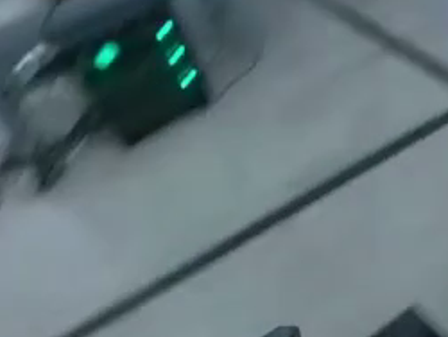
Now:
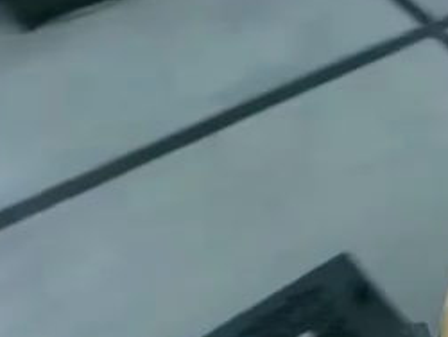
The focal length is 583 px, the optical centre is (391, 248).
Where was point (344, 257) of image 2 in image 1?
[413, 309]
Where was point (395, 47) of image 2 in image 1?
[445, 120]
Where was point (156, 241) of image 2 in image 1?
[248, 317]
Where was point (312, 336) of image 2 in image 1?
out of view
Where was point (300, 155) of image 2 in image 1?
[368, 227]
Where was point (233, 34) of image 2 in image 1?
[301, 128]
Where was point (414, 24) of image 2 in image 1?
out of view
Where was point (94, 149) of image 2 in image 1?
[189, 242]
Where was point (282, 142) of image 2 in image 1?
[351, 218]
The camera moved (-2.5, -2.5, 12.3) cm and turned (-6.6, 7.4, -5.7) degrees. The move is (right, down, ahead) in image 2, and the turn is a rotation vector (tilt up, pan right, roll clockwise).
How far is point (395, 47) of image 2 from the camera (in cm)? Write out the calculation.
Match in image 1: (445, 120)
Lens distortion: small
With the camera's turn undone = (445, 120) rotated by (6.6, -7.4, 5.7) degrees = (386, 51)
Disparity in x = 386 - 395 = -9 px, too small to triangulate
Depth ~ 209.2 cm
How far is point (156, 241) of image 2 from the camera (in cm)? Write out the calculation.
Match in image 1: (248, 317)
Lens distortion: small
With the camera's turn undone = (248, 317) rotated by (6.6, -7.4, 5.7) degrees = (163, 232)
Disparity in y = 232 - 241 = -9 px, too small to triangulate
Depth ~ 161.2 cm
